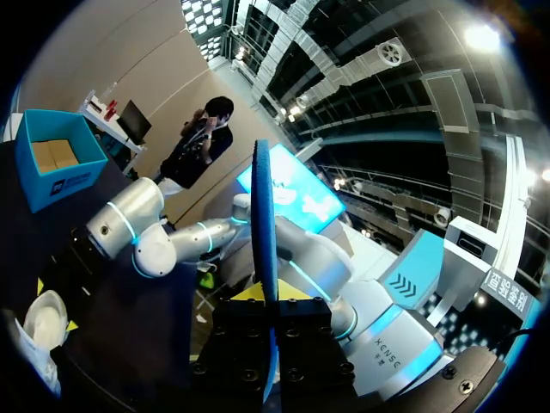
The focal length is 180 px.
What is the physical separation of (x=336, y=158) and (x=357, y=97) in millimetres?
2556

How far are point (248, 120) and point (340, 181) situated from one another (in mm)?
4982

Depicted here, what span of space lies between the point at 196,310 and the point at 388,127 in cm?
532.8

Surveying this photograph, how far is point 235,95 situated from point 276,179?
133.6 cm

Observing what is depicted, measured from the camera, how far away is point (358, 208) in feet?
20.00

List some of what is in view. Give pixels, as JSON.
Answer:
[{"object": "insole", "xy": [264, 216]}]

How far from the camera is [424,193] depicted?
11.448 feet

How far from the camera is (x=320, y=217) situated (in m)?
1.66

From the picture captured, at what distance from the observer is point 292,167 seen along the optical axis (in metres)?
1.84

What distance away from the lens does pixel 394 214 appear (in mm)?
4917

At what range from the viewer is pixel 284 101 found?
18.144 ft

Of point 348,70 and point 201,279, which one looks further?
point 348,70

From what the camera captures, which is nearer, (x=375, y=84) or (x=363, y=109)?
(x=375, y=84)

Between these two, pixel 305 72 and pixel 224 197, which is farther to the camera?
pixel 305 72

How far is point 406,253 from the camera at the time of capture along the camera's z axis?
5.779 feet

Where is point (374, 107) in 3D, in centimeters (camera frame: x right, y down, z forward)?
(258.7, -265.3, 358.5)

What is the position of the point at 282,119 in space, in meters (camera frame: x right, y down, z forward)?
(0.319, -3.275, 5.939)

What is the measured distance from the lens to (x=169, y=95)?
73.64 inches
